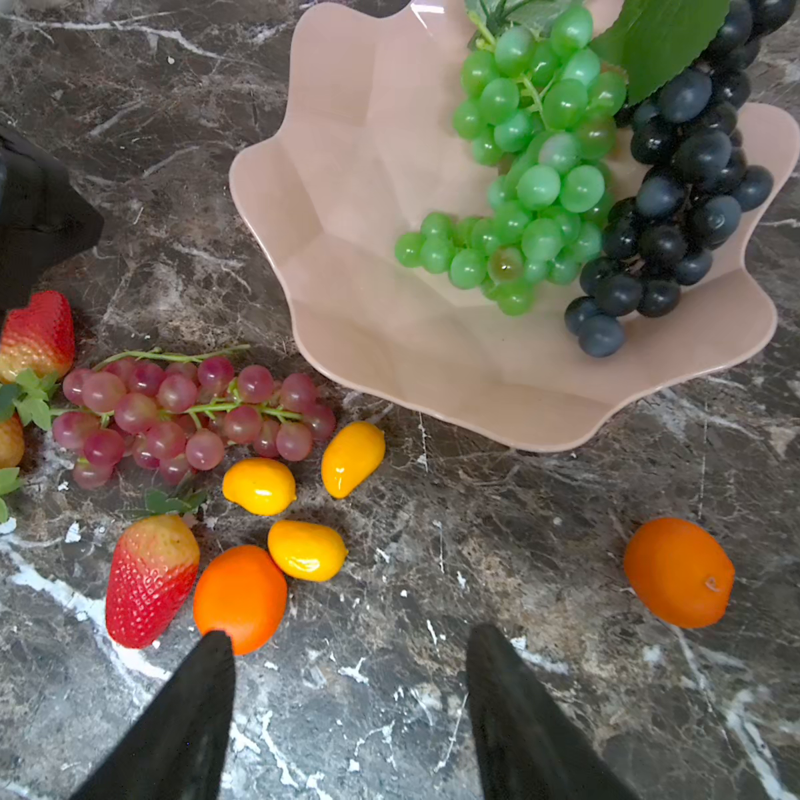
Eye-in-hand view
**To move the leaf seen at (661, 34) toward the frame edge it is already nearest, should the wrist yaw right or left?**
Left.

**With sorted(objs, key=lambda o: o.x), would the leaf seen at (661, 34) appear after or before a detection at the image's centre column?**
After.

